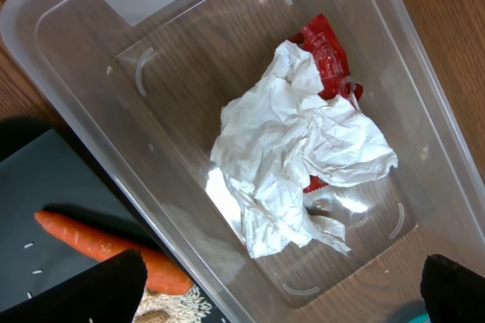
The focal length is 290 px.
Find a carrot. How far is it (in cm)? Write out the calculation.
Position in the image: (97, 243)
Opposite edges: (41, 211), (190, 288)
Apparent size = √((190 - 41)² + (288 - 211)²) = 168 px
Actual size ≈ 13.1 cm
Distance from the camera = focal length × actual size / apparent size = 290 × 13.1 / 168 = 22.6 cm
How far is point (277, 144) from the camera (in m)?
0.222
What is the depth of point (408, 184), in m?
0.298
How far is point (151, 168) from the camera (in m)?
0.247
